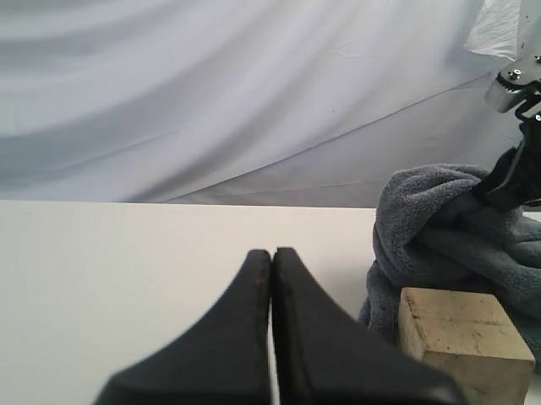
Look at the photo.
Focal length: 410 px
- Determine the displacement, expressed in the gripper frame, that brings the fingertips to the cube.
- 9.0 cm right; 6.8 cm down; 6.1 cm forward
